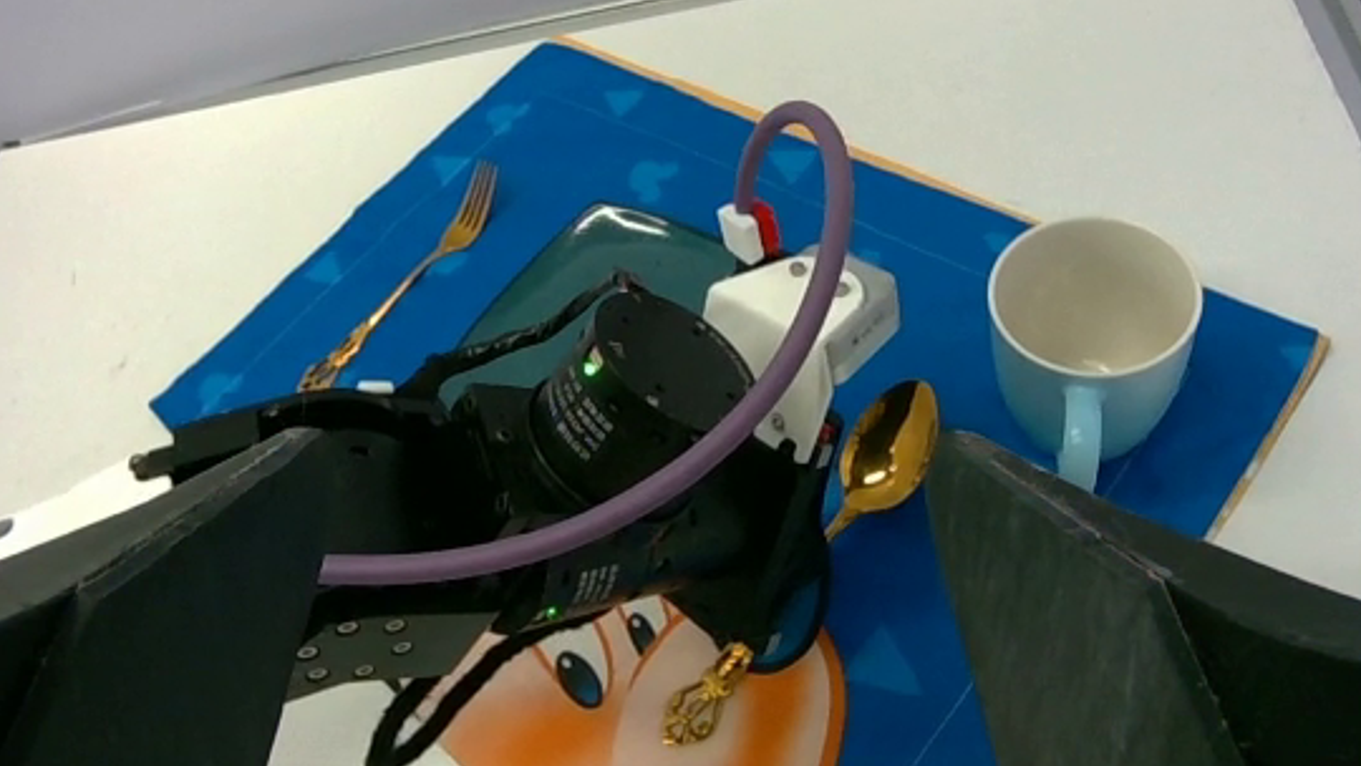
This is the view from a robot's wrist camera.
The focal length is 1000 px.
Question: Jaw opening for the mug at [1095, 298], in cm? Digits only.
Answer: 9.7

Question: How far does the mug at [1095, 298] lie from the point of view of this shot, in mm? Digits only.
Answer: 454

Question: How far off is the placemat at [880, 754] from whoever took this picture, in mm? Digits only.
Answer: 421

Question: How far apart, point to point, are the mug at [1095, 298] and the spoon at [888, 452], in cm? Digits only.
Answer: 11.9

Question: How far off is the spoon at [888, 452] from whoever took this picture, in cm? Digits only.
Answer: 44.9

